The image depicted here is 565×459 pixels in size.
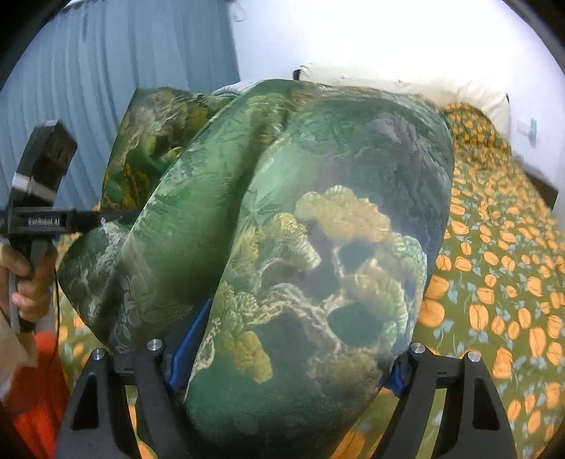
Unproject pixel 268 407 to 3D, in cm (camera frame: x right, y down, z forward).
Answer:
(-0.6, 6.3, 6.5)

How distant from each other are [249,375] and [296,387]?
0.73 inches

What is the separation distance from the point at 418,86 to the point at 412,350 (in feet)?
5.15

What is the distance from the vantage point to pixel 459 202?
1.383ft

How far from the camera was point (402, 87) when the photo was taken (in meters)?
0.99

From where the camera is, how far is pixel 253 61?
165.6cm

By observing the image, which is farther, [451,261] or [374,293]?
[451,261]

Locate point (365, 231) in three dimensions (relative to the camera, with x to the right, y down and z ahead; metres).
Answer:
(0.035, -0.005, 0.089)

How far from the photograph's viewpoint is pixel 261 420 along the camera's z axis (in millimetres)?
63

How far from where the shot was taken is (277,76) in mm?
1637

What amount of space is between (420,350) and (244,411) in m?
0.09

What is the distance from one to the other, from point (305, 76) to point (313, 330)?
74.72 inches

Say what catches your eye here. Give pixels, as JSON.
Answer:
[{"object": "blue-grey curtain", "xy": [124, 89]}]

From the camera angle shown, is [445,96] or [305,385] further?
[445,96]

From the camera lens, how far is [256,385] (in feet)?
0.23

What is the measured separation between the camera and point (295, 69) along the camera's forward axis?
58.50 inches

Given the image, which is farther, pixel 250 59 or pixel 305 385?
pixel 250 59

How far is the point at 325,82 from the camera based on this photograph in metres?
1.30
